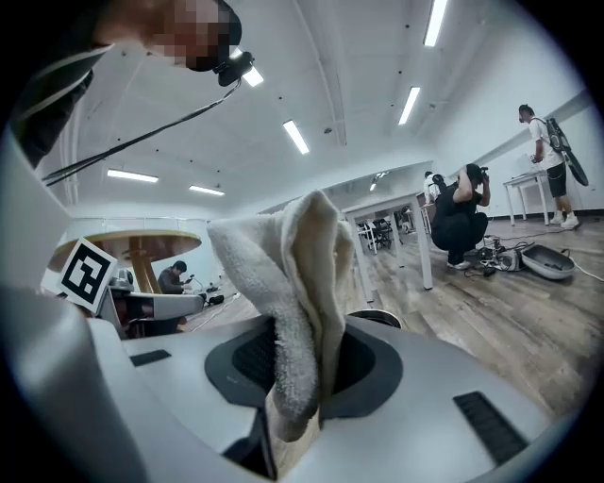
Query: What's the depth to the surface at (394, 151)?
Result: 3.61 m
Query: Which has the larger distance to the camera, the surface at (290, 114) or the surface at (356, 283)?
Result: The surface at (290, 114)
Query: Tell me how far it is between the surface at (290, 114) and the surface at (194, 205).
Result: 4.22 m
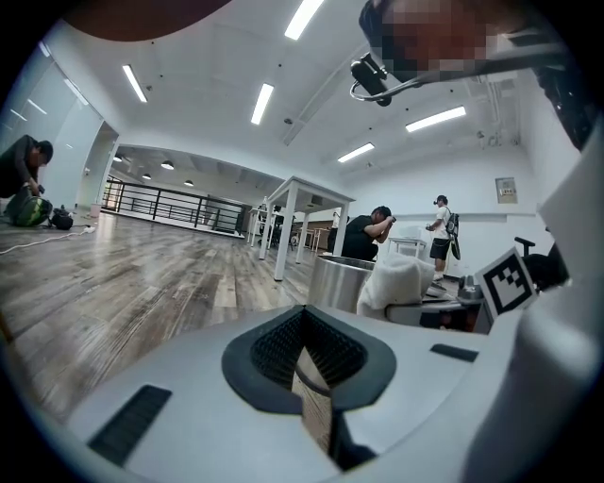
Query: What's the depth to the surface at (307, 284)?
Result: 1.02 m
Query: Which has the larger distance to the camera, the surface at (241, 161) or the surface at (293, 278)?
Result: The surface at (241, 161)
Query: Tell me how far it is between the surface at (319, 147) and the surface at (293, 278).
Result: 4.58 m
